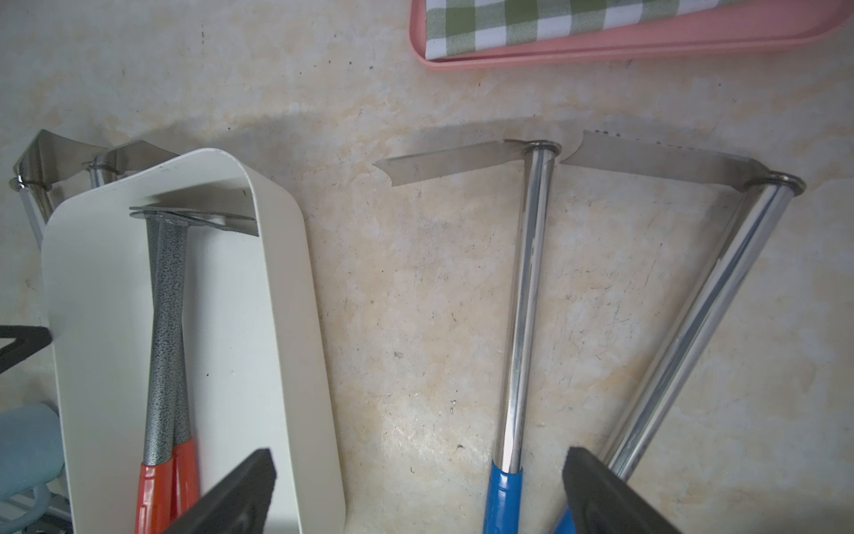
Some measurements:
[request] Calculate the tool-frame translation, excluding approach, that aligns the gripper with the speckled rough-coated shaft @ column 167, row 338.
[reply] left 10.1 inches and down 3.7 inches
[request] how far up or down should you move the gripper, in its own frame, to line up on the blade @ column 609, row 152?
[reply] up 2.6 inches
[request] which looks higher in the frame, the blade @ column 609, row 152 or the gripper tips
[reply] the blade @ column 609, row 152
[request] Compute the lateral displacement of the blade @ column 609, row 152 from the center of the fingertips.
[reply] right 5.7 inches
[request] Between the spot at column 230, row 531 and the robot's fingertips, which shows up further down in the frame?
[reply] the spot at column 230, row 531
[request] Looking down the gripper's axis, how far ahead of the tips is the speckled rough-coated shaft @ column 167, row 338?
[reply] about 7.0 inches
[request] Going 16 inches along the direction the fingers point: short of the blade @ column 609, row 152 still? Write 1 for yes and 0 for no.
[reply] 0
